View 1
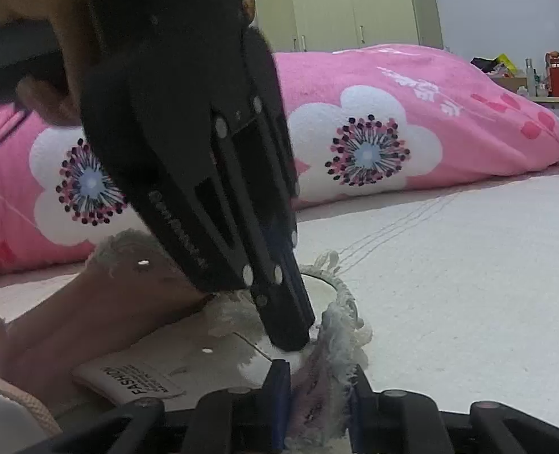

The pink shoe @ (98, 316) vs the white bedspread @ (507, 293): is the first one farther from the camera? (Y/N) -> N
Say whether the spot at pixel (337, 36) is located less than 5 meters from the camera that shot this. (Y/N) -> Y
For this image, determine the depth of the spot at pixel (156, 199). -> 0.109 meters
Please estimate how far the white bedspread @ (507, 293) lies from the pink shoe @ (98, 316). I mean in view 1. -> 0.300 meters
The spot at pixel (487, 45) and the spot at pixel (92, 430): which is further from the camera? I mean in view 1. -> The spot at pixel (487, 45)
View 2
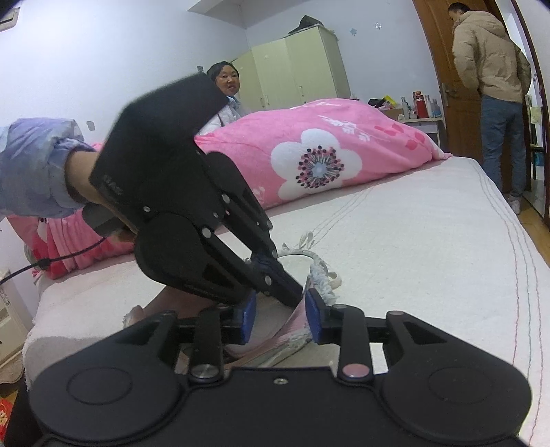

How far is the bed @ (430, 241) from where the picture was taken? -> 0.348 meters
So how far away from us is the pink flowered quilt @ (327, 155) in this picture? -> 0.633 meters
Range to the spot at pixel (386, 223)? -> 0.440 meters
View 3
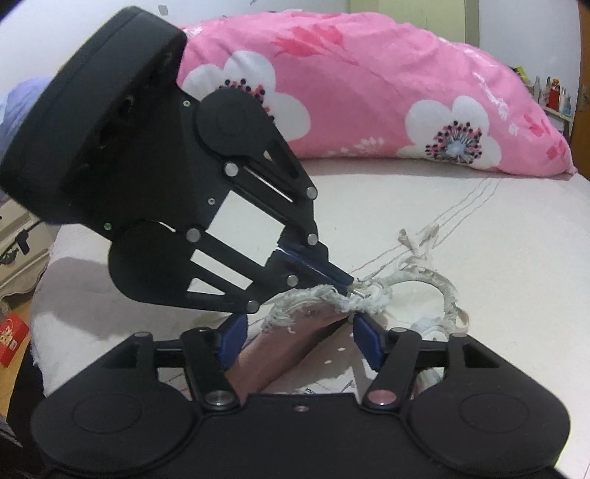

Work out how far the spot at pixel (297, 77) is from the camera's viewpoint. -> 0.414 meters
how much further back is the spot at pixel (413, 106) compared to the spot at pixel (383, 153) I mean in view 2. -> 1.201 meters
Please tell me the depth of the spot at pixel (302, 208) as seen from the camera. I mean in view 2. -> 0.623 meters
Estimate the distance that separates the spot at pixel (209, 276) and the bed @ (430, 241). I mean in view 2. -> 0.347 meters
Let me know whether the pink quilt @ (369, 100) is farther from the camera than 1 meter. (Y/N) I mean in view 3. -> N
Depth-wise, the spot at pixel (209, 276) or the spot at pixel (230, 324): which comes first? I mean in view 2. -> The spot at pixel (230, 324)
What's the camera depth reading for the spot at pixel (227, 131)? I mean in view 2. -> 0.616 meters
